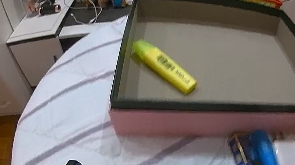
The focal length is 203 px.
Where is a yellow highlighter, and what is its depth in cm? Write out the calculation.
Location: (163, 66)
Opposite edges: (156, 75), (170, 57)
Apparent span = sqrt((170 - 156)^2 + (75 - 57)^2) = 23 px
Real span ≈ 2.9 cm
Depth = focal length * real span / apparent span = 203 * 2.9 / 23 = 25.6 cm
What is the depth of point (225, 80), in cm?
26.4
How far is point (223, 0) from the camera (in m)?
0.316
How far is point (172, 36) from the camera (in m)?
0.314
